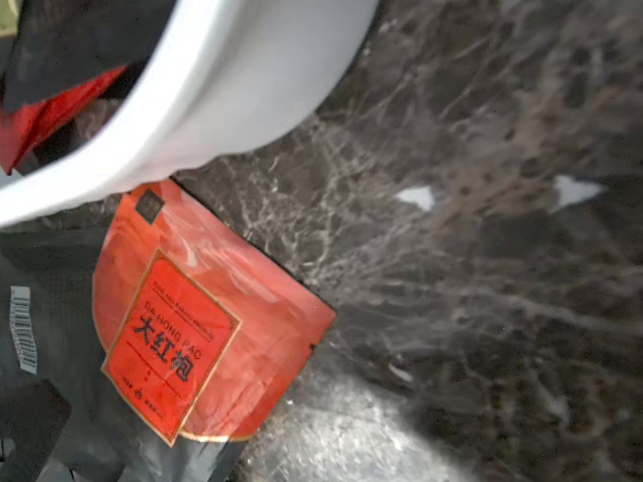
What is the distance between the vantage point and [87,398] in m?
0.150

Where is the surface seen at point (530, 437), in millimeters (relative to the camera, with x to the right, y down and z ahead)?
(44, 40, 105)

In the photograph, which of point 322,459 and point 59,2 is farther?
point 322,459

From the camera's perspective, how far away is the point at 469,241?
106 mm

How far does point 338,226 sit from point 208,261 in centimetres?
4.3

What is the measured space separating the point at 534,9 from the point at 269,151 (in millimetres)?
63

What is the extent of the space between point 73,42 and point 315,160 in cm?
6.3

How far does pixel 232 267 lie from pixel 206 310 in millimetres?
15

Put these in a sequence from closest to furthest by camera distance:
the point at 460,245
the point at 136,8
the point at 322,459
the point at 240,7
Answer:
the point at 240,7 → the point at 136,8 → the point at 460,245 → the point at 322,459

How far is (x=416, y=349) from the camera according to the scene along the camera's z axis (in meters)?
0.113

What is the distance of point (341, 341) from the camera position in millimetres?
122

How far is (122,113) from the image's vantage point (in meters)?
0.057

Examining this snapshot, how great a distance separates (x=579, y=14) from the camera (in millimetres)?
95

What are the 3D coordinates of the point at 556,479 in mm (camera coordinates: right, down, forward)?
(48, 48, 103)

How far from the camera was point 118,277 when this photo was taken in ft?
0.473

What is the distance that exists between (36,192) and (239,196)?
6.8 cm

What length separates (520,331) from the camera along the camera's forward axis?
103mm

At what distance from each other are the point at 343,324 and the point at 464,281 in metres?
0.032

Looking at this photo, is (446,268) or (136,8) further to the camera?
(446,268)

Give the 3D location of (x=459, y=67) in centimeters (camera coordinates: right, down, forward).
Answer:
(2.7, -3.3, 10.4)

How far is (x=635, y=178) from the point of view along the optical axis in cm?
9.4

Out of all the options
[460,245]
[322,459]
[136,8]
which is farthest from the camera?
[322,459]
